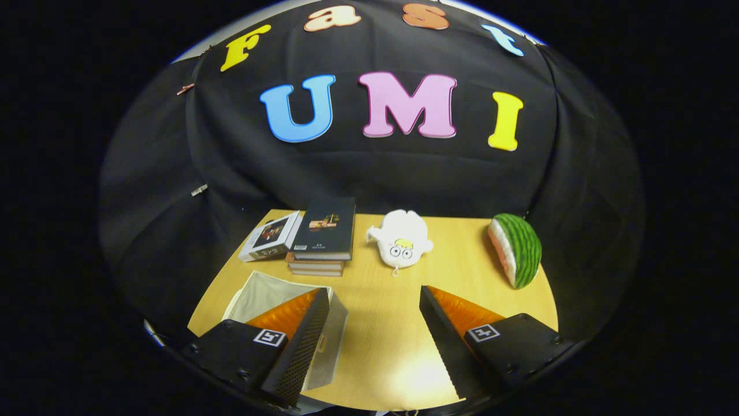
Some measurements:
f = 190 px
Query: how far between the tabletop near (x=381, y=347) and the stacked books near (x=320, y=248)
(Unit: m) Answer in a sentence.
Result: Going straight from the tabletop near (x=381, y=347) to the stacked books near (x=320, y=248) covers 0.326 m.
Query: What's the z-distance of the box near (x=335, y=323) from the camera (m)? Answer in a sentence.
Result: The box near (x=335, y=323) has a depth from the camera of 0.332 m.
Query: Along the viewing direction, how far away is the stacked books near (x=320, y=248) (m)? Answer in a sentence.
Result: In this image, the depth of the stacked books near (x=320, y=248) is roughly 0.475 m.
